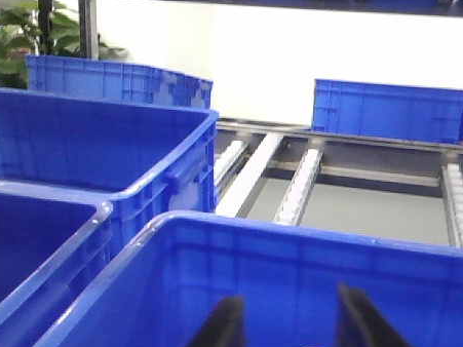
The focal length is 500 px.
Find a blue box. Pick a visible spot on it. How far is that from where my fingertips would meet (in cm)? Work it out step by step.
Where the fingertips would meet: at (293, 330), depth ≈ 11.7 cm
Blue box: at (350, 108), depth ≈ 148.5 cm
Forward = object depth - fingertip depth = 148.5 - 11.7 = 136.8 cm
Right of the fingertips ≈ 20.4 cm
Down from the fingertips ≈ -27.7 cm
Total distance = √(forward² + right² + down²) = √(136.8² + 20.4² + (-27.7)²) = 141.1 cm
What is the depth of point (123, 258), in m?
0.434
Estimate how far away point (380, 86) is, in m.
1.460
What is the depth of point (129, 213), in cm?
54.6
